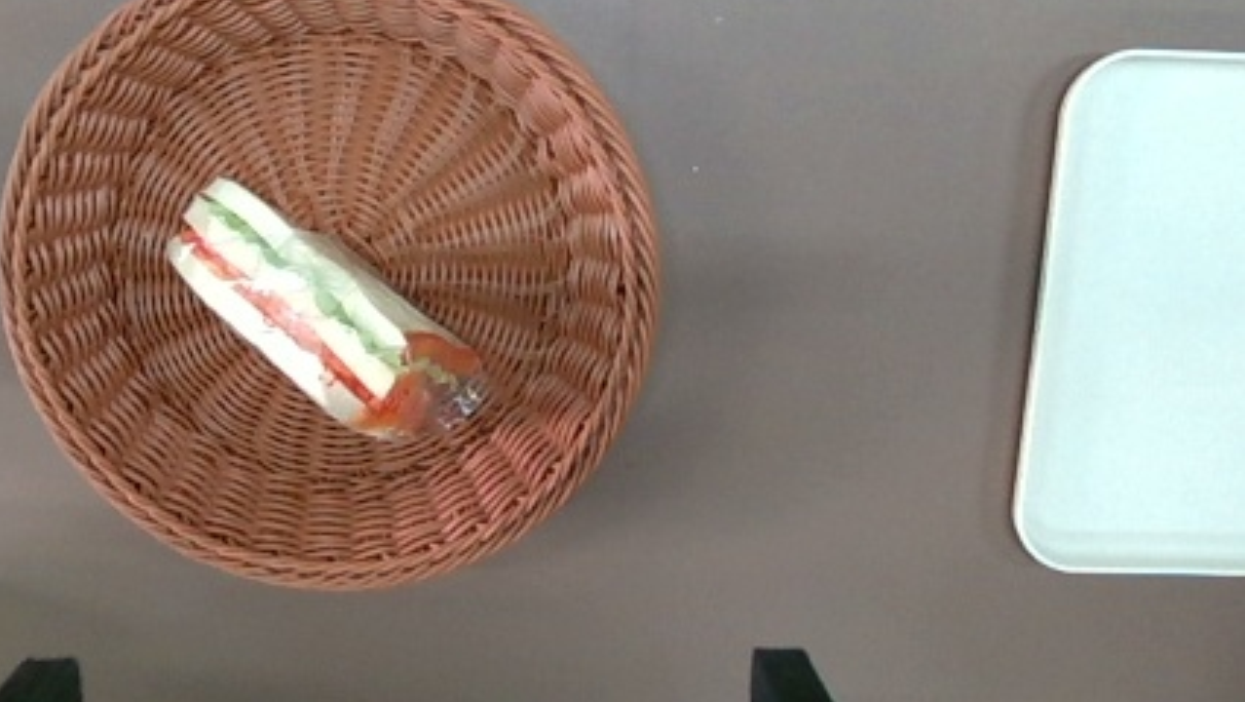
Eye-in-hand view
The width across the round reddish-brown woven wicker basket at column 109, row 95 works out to 12 inches.
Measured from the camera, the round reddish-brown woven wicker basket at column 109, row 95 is 20 inches away.
